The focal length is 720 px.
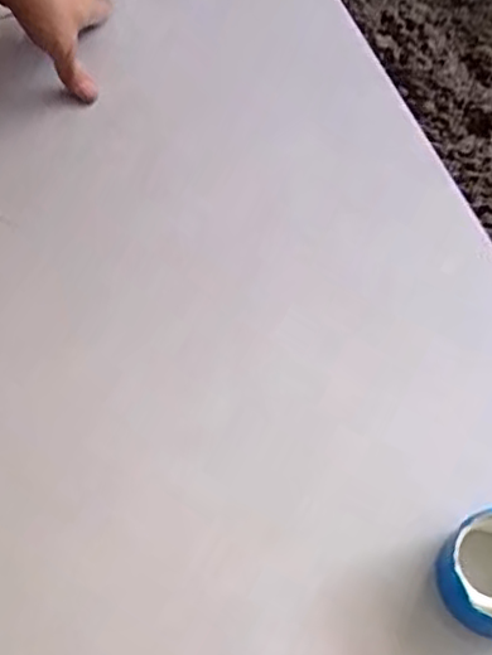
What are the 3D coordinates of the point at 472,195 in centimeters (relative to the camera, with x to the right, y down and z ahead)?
(19.1, -11.0, 62.7)

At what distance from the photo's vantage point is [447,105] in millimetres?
674

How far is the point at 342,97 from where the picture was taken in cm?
68.5

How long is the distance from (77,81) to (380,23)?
11.52 inches

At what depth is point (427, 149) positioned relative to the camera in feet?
2.11

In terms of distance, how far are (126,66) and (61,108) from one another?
0.08 meters

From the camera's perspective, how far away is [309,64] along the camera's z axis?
28.06 inches

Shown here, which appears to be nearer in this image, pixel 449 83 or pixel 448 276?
pixel 448 276

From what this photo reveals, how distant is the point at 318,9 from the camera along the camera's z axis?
0.72 metres

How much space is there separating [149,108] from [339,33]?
0.20 m

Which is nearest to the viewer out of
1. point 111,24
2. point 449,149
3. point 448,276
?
point 448,276

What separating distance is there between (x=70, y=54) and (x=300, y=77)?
0.22 metres

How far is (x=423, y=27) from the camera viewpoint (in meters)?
0.71

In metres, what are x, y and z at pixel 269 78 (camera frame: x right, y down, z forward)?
(0.022, -0.241, 0.721)

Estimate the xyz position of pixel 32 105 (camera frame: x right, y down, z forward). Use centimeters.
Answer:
(-20.4, -21.1, 69.5)

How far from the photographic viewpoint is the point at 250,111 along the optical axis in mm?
707

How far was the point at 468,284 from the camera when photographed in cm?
57.5

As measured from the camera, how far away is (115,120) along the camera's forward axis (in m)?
0.70

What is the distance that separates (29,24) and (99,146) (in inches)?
4.79

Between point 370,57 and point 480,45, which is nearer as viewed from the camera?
point 370,57

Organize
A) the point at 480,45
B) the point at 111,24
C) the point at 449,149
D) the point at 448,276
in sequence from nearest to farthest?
1. the point at 448,276
2. the point at 449,149
3. the point at 111,24
4. the point at 480,45

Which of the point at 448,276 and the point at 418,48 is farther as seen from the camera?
the point at 418,48

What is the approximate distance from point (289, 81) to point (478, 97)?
0.18 meters
